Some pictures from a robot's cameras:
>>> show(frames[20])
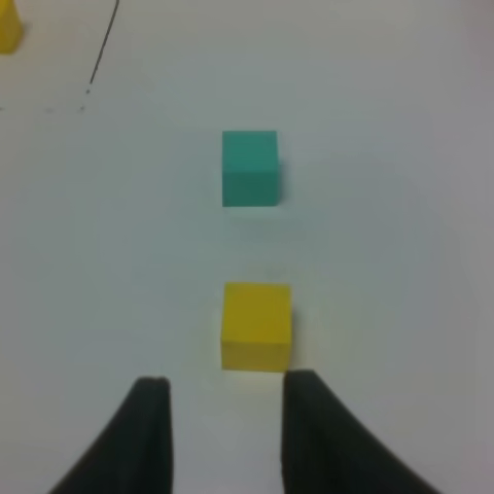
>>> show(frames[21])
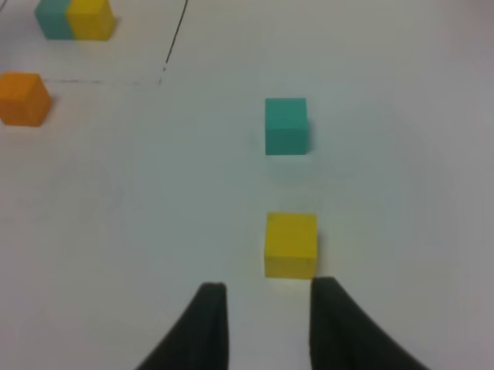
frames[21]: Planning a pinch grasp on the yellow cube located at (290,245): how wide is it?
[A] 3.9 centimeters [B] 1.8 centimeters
A

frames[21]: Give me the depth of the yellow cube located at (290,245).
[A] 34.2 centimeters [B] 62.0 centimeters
A

